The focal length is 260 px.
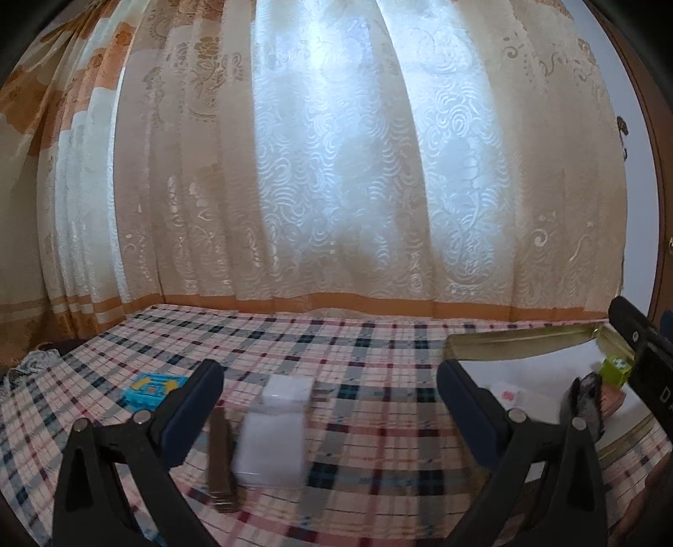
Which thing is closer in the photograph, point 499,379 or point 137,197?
point 499,379

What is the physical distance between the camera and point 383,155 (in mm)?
336

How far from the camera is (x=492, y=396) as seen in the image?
70 millimetres

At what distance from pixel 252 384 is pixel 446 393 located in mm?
241

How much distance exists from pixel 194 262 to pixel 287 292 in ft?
0.724

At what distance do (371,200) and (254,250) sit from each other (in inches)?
8.59

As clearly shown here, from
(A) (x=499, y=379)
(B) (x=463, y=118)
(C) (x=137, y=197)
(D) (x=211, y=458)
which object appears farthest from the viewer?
(C) (x=137, y=197)

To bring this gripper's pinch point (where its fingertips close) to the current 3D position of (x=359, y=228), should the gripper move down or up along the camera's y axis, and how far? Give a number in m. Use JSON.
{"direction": "up", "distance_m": 0.130}

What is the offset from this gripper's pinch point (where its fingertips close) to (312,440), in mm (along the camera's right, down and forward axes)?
(-14, 99, 68)

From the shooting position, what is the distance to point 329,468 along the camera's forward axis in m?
0.168

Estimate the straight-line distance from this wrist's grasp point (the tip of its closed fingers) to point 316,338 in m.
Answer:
0.255

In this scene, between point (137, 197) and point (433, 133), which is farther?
point (137, 197)

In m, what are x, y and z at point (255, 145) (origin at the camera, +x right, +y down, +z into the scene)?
(-0.120, -0.232, 0.363)

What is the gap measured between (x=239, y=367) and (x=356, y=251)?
0.256 m

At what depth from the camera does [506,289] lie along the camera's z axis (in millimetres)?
361

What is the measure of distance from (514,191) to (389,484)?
0.422 metres

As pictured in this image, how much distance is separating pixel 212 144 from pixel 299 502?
526 mm

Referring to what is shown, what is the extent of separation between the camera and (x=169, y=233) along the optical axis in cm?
47.3

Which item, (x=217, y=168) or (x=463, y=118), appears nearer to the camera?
(x=463, y=118)

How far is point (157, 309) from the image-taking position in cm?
51.5

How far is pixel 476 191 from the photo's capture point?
321mm

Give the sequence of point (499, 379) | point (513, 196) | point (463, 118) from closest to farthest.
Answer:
1. point (499, 379)
2. point (463, 118)
3. point (513, 196)

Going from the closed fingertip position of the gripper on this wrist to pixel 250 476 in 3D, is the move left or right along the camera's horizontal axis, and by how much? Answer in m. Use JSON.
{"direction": "left", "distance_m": 0.056}

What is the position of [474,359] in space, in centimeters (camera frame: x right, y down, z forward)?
(17.4, 8.5, 26.5)

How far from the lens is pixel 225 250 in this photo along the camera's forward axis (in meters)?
0.465

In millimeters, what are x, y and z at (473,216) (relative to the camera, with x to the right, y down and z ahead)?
(218, -109, 336)

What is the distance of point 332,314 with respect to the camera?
446 mm
